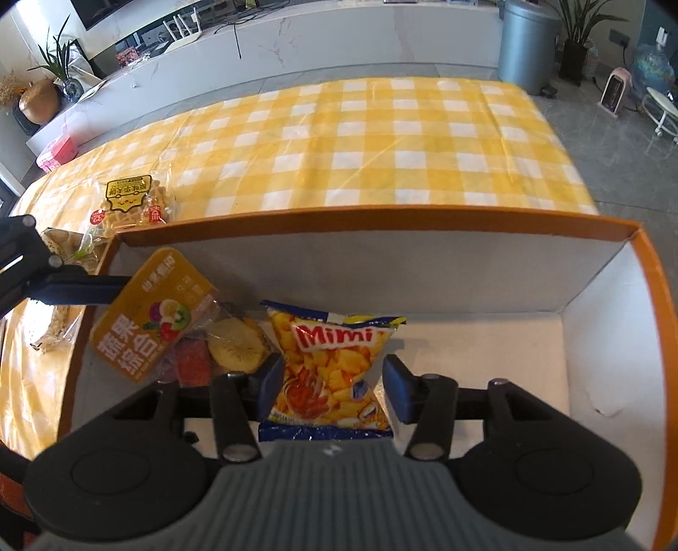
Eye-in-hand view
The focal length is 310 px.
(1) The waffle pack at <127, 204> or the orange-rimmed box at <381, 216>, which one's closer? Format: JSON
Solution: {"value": "orange-rimmed box"}
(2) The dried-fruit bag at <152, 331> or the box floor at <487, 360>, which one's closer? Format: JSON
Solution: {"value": "dried-fruit bag"}
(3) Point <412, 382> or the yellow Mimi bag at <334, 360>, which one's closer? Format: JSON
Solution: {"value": "point <412, 382>"}
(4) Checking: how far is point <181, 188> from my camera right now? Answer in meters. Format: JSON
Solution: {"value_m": 0.333}
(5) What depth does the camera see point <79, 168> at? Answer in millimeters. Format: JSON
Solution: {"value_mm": 458}
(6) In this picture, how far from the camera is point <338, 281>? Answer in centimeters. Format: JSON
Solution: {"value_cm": 17.5}
